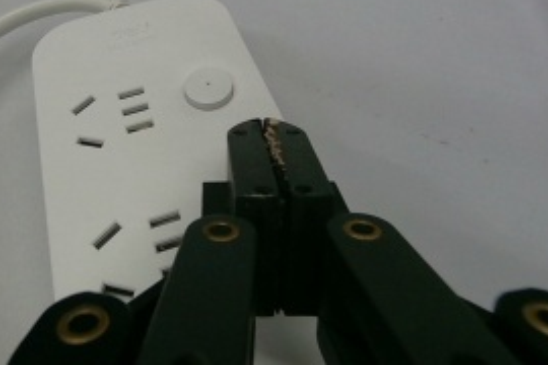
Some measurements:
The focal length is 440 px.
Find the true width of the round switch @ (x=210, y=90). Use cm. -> 1.4 cm
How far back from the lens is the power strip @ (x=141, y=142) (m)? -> 0.122 m
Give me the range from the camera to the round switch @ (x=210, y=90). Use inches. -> 5.1 in
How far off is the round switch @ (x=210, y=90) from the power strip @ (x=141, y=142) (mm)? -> 25 mm
